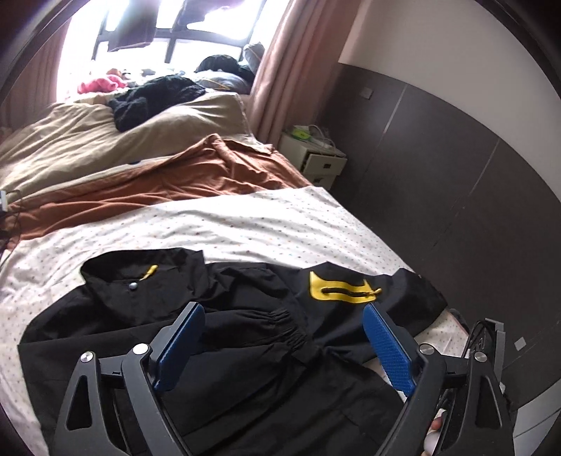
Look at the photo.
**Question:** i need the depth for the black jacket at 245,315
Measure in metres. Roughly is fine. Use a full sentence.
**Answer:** In camera coordinates, the black jacket at 245,315 has a depth of 0.32 metres.

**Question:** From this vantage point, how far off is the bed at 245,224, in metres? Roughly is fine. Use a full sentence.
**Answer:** The z-distance from the camera to the bed at 245,224 is 0.50 metres.

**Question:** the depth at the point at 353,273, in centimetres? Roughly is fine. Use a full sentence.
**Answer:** The point at 353,273 has a depth from the camera of 45 centimetres.

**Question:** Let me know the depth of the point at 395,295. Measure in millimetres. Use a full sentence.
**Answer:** Looking through the camera, the point at 395,295 is about 429 millimetres away.

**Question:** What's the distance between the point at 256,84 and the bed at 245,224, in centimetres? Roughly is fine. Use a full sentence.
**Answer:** The point at 256,84 and the bed at 245,224 sit about 113 centimetres from each other.

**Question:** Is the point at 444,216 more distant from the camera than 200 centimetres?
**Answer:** no

